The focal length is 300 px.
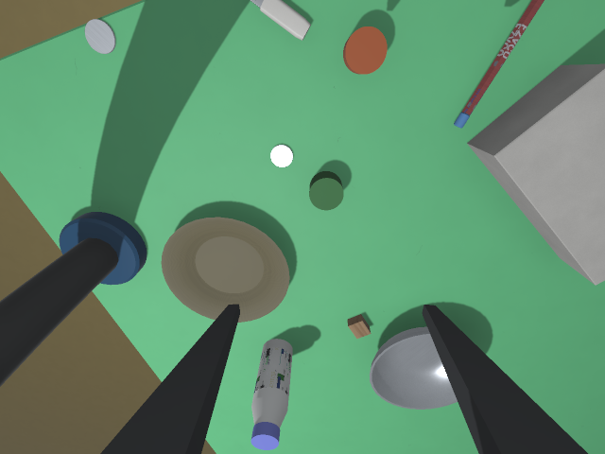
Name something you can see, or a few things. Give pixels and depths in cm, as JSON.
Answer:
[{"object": "block", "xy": [358, 326], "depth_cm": 38.3}, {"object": "coin", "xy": [282, 155], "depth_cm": 29.6}, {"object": "cap", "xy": [326, 190], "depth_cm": 28.9}, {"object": "cylinder", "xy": [365, 50], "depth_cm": 23.4}, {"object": "plate", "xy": [225, 268], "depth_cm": 35.9}, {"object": "box", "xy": [556, 163], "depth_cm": 24.1}]

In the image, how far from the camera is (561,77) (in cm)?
24.1

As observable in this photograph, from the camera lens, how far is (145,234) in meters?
0.346

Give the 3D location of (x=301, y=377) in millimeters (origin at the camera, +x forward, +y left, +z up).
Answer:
(452, 2, -229)

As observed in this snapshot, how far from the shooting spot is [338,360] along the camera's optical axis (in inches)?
16.99

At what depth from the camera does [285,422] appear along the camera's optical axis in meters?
0.507

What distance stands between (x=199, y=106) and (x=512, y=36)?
0.271 metres

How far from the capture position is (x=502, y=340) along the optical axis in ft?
1.315

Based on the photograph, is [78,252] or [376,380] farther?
[376,380]

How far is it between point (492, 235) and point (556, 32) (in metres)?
0.189

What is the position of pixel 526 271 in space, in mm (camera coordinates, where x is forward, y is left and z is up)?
(349, -262, -53)

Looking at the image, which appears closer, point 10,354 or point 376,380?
point 10,354

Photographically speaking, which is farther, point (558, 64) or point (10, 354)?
point (558, 64)

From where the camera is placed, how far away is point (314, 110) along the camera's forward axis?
0.908 ft

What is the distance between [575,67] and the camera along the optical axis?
23.5 cm

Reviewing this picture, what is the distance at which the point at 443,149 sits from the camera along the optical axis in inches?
11.36

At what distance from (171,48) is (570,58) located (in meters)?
0.339

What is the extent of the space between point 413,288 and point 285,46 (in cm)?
29.7
